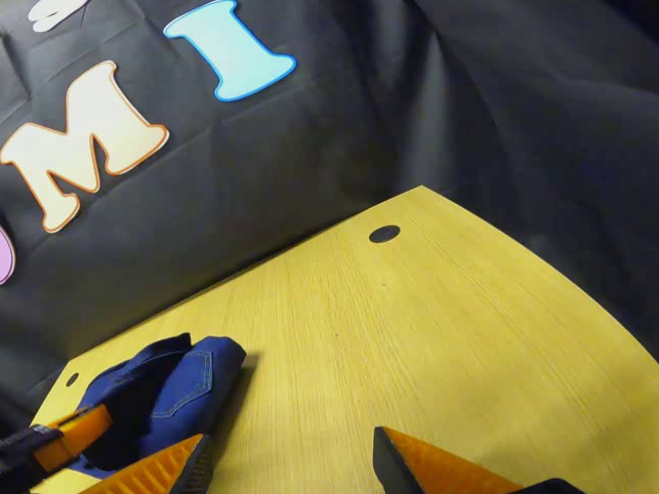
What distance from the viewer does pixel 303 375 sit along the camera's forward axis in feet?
1.145

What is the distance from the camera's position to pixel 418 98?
65.2 centimetres

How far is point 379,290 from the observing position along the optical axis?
1.459 ft

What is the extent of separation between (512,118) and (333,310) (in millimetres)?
637

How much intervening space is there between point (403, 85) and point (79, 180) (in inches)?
28.60

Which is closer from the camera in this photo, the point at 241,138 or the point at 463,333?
the point at 463,333

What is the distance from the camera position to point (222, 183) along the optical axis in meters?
0.623

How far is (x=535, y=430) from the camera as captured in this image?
0.598 ft

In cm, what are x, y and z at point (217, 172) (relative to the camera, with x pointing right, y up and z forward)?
(-21.4, 17.3, 61.2)

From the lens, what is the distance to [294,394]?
1.066 ft

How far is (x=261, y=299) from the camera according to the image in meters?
0.556

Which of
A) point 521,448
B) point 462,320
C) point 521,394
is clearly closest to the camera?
point 521,448

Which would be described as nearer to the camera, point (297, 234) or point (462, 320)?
point (462, 320)

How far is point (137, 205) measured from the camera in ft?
1.946

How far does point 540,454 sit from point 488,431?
0.054 meters

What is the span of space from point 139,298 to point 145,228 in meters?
0.203

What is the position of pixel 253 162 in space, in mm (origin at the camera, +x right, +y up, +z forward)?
(-143, 193, 621)

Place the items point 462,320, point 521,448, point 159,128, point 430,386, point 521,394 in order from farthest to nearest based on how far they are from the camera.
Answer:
point 159,128
point 462,320
point 430,386
point 521,394
point 521,448

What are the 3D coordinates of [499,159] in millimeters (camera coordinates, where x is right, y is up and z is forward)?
(420, 259, 710)

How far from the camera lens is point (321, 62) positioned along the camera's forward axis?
577 millimetres

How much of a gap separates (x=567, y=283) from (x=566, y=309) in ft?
0.139

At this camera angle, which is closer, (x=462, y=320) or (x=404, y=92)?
(x=462, y=320)

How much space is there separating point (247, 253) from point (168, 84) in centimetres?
45.3
